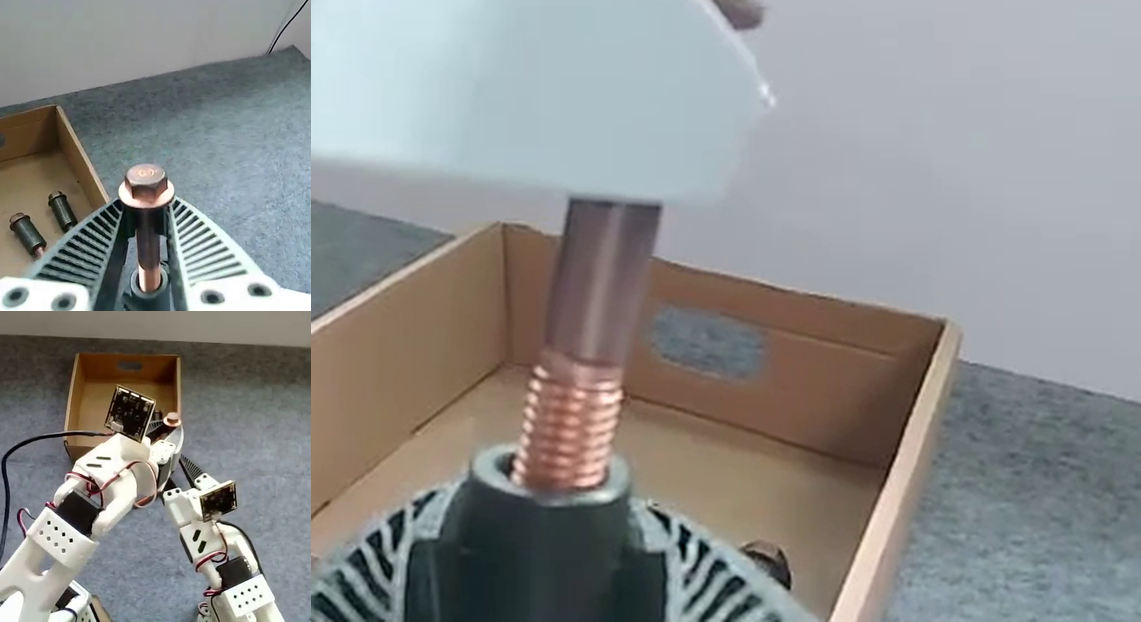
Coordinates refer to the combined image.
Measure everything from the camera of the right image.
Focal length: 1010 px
- Can you tell how far the surface at (564, 491) is from the camera?
- About 109 mm.
- I'm wondering how far the surface at (883, 346) is from the surface at (949, 543).
- Just about 71 mm.
- For this image, determine the depth of the surface at (771, 181).
- Around 462 mm.
- Range to the surface at (917, 180)?
- The camera is 440 mm from the surface at (917, 180).
- Pick the farther one: the surface at (1117, 352) or the surface at (883, 346).
- Probably the surface at (1117, 352).
